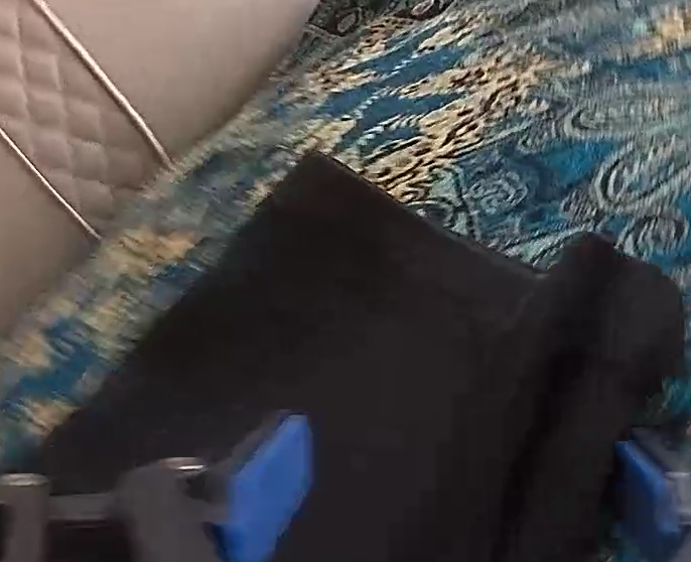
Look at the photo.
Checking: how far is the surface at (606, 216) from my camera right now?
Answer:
Around 20.9 cm.
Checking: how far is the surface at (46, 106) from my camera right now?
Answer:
Around 48.2 cm.
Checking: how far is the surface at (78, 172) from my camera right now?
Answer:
Around 49.5 cm.
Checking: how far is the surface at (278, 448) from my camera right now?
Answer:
Around 11.3 cm.
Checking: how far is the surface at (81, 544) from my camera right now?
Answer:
Around 8.6 cm.
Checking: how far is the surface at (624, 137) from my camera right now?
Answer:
Around 23.0 cm.
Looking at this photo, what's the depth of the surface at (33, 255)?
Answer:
Around 49.2 cm.
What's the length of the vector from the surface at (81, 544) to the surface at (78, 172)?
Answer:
Around 44.9 cm.
